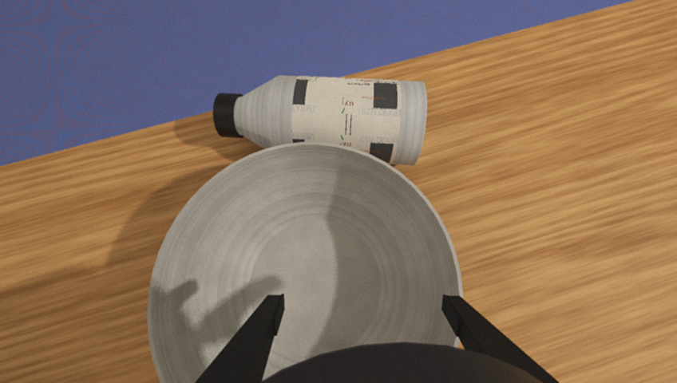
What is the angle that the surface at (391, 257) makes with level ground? 49°
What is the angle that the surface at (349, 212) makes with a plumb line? 41°
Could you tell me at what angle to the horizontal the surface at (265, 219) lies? 50°
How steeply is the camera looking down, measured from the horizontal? 72°
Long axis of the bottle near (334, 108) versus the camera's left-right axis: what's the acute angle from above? 4°
